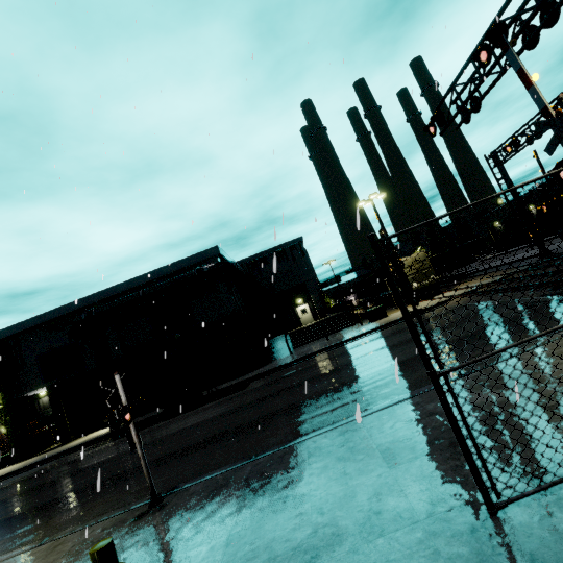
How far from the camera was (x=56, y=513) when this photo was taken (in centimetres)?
1040

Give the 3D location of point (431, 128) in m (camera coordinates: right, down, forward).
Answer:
(6.58, -6.70, 14.41)

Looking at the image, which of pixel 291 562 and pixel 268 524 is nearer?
pixel 291 562

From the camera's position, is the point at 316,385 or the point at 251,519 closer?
the point at 251,519

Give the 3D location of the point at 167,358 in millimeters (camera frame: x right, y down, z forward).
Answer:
(-7107, 4781, 21053)

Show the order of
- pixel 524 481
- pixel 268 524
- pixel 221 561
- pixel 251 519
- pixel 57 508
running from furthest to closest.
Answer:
pixel 57 508
pixel 251 519
pixel 268 524
pixel 221 561
pixel 524 481

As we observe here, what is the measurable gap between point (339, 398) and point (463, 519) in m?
7.21

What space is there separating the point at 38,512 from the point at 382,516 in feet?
42.0

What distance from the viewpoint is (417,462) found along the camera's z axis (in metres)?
4.83

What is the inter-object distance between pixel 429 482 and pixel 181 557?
361 cm

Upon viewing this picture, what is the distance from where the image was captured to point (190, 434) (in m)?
14.1

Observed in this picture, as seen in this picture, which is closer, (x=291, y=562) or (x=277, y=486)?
(x=291, y=562)

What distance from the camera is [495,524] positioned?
3247 millimetres

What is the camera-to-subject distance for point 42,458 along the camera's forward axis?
2419cm

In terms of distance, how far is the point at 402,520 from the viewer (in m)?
3.80

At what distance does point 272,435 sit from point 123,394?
14.1 feet

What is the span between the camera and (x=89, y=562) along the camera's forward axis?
5.82 m

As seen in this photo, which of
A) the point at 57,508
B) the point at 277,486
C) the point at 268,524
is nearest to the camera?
the point at 268,524

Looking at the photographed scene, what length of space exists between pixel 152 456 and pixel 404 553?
1192cm

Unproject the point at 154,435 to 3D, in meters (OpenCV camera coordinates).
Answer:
(-6.37, 7.75, 17.09)

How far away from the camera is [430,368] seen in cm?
355

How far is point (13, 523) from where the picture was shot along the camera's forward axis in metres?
11.2

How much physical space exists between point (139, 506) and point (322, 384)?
777cm
